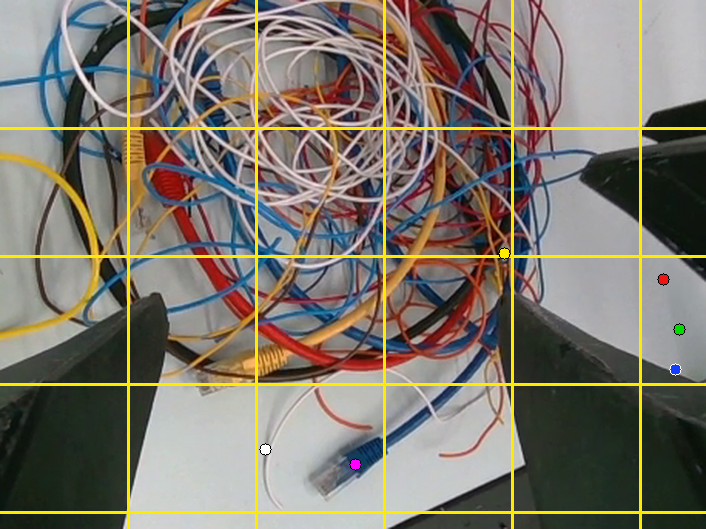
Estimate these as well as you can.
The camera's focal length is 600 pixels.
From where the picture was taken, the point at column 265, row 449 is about 309 mm away.
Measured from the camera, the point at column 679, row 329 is 509 mm away.
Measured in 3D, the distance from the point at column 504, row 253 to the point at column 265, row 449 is 185 mm.
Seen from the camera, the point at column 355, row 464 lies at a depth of 326 mm.
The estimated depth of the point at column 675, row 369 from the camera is 508 mm.
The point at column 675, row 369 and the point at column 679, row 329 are 33 mm apart.
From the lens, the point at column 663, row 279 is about 498 mm away.
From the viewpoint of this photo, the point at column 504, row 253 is 378 mm away.
